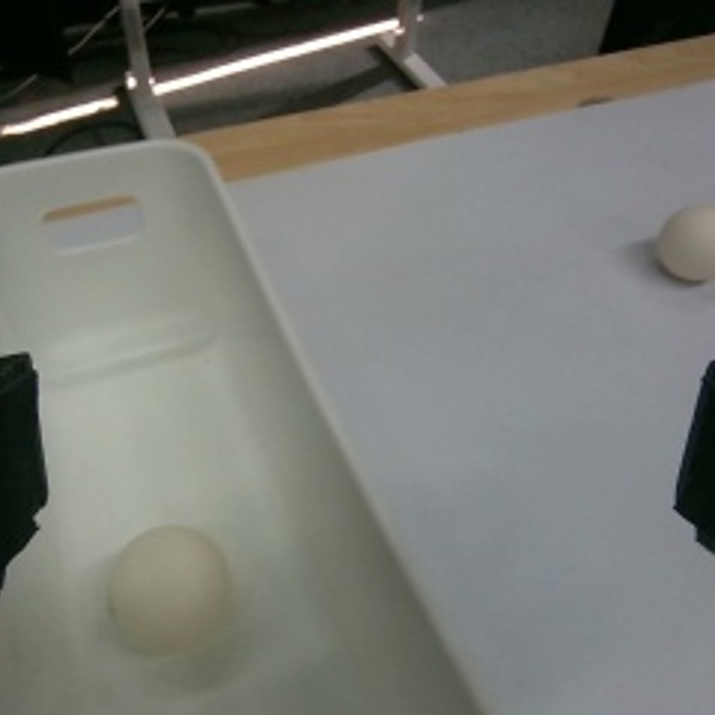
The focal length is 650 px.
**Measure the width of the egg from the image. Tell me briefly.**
To fit around the egg, the fingers should spread 0.04 metres.

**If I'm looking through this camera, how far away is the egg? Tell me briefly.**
The distance between the lens and the egg is 0.20 metres.

